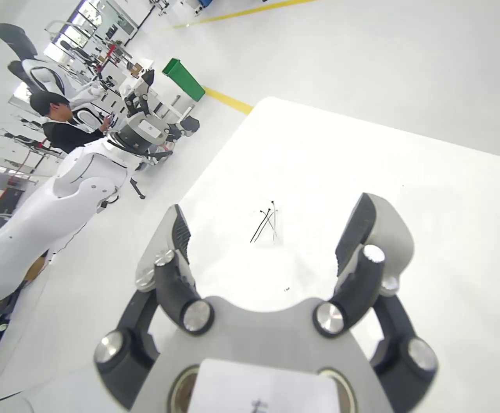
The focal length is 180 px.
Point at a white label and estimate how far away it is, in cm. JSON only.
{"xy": [266, 387], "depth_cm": 4.2}
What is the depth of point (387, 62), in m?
1.21
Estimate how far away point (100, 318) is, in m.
1.73
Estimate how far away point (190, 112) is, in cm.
245.7
